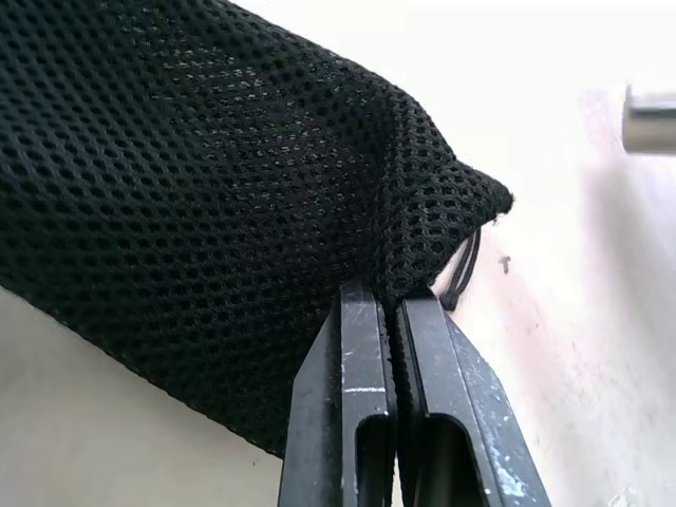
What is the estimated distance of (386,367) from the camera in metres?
0.06

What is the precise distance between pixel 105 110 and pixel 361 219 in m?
0.07

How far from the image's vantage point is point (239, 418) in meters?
0.09

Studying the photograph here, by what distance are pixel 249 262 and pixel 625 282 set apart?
0.21 metres

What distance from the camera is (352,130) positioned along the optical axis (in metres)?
0.11

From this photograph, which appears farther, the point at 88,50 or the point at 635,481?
the point at 635,481

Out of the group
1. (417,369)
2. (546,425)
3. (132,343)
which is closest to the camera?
(417,369)

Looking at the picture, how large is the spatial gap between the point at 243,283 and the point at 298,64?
0.06 m

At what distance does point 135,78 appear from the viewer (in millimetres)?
102

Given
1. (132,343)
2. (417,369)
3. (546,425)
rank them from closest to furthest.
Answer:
(417,369) < (132,343) < (546,425)

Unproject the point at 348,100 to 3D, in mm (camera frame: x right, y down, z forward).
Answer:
(3, -41, 110)

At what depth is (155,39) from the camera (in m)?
0.10

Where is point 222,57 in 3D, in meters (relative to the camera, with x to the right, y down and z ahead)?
(-0.030, -0.051, 0.106)

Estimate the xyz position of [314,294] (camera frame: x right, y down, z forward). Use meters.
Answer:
(-0.006, 0.009, 0.100)

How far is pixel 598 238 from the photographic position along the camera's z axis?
213mm

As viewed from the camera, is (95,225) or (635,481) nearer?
(95,225)

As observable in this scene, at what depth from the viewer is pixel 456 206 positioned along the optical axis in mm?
87

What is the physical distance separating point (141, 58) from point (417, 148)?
72mm

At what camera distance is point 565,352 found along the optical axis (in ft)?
0.60

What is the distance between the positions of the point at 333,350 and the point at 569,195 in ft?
0.62

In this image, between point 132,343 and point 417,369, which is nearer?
point 417,369

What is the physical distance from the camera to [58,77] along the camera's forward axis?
97 millimetres
